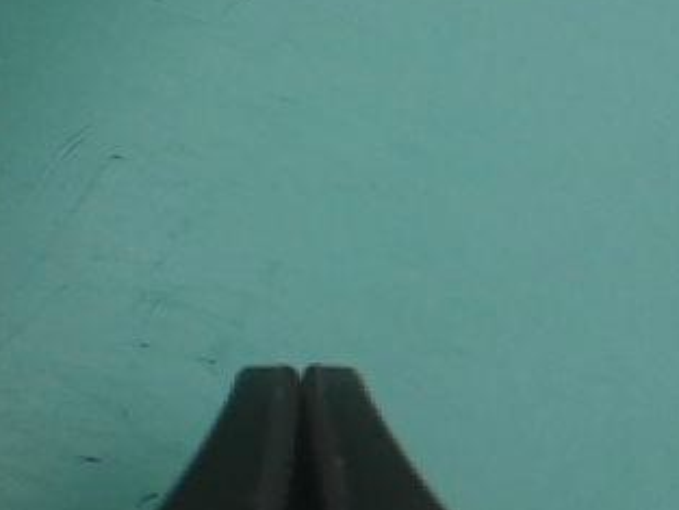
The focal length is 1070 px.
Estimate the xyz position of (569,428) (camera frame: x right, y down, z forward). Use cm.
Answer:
(6.8, 5.1, 33.1)

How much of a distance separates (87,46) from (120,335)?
0.091 metres

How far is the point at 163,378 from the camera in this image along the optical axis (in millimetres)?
310

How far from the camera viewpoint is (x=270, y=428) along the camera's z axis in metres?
0.103

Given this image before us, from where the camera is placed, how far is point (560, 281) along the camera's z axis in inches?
13.44

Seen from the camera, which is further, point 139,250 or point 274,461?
point 139,250

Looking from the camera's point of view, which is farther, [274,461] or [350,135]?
[350,135]

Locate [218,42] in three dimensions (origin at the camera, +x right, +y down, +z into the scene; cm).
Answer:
(-3.9, -6.8, 33.7)

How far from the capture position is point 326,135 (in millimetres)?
337

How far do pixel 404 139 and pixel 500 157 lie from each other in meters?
0.032

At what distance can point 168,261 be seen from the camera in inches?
12.50

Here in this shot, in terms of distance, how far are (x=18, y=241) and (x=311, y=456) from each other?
22.9 centimetres

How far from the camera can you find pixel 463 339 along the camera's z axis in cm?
33.0

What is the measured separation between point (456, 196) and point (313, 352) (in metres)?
0.069

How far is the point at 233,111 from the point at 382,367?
0.299 ft

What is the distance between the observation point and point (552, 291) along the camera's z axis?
1.115ft

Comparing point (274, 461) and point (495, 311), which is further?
point (495, 311)

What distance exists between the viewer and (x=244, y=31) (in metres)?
0.340

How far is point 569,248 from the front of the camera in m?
0.345

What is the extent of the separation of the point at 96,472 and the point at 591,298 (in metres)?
0.158

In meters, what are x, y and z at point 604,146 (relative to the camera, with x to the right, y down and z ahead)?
(0.087, -0.036, 0.356)
